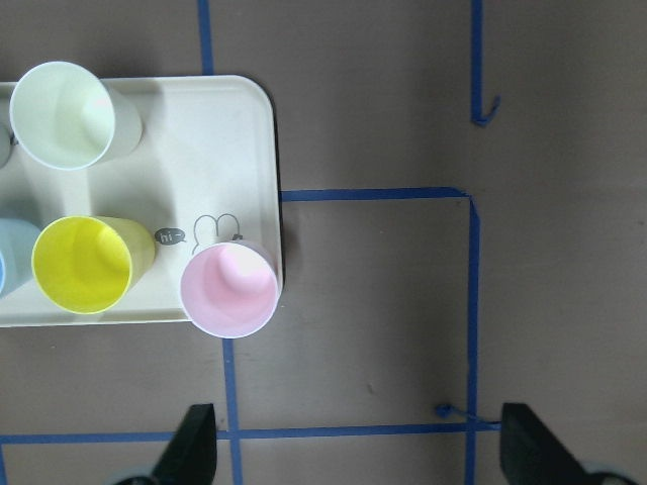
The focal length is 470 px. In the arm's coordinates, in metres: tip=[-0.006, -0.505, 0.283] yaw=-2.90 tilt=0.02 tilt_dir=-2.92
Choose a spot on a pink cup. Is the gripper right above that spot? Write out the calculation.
Pink cup: at (229, 290)
Going straight down, the gripper lands at: (335, 270)
Error right in the image: about -0.099 m
Error up in the image: about -0.015 m
Image right, in the arm's axes = (cos(yaw), sin(yaw)) = (cos(-2.90), sin(-2.90)) = (-0.971, -0.239)
Image up, in the arm's axes = (-sin(yaw), cos(yaw)) = (0.239, -0.971)
Move = error right * image right + error up * image up = -0.099 * (-0.971, -0.239) + (-0.015) * (0.239, -0.971) = (0.093, 0.038) m
Goal = tip + move = (-0.006, -0.505) + (0.093, 0.038) = (0.087, -0.467) m
Distance to move = sqrt(0.093^2 + 0.038^2) = 0.100 m
Lined up (within 0.02 m)? 0.100 >= 0.02, so no
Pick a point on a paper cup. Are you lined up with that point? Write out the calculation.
Paper cup: at (88, 260)
Going straight down, the gripper lands at: (335, 270)
Error right in the image: about -0.219 m
Error up in the image: about 0.019 m
Image right, in the arm's axes = (cos(yaw), sin(yaw)) = (cos(-2.90), sin(-2.90)) = (-0.971, -0.239)
Image up, in the arm's axes = (-sin(yaw), cos(yaw)) = (0.239, -0.971)
Move = error right * image right + error up * image up = -0.219 * (-0.971, -0.239) + 0.019 * (0.239, -0.971) = (0.217, 0.034) m
Goal = tip + move = (-0.006, -0.505) + (0.217, 0.034) = (0.211, -0.471) m
Distance to move = sqrt(0.217^2 + 0.034^2) = 0.220 m
Lined up (within 0.02 m)? 0.220 >= 0.02, so no
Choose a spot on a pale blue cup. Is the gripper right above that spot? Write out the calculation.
Pale blue cup: at (18, 234)
Going straight down, the gripper lands at: (335, 270)
Error right in the image: about -0.266 m
Error up in the image: about 0.045 m
Image right, in the arm's axes = (cos(yaw), sin(yaw)) = (cos(-2.90), sin(-2.90)) = (-0.971, -0.239)
Image up, in the arm's axes = (-sin(yaw), cos(yaw)) = (0.239, -0.971)
Move = error right * image right + error up * image up = -0.266 * (-0.971, -0.239) + 0.045 * (0.239, -0.971) = (0.269, 0.020) m
Goal = tip + move = (-0.006, -0.505) + (0.269, 0.020) = (0.263, -0.485) m
Distance to move = sqrt(0.269^2 + 0.020^2) = 0.270 m
Lined up (within 0.02 m)? 0.270 >= 0.02, so no
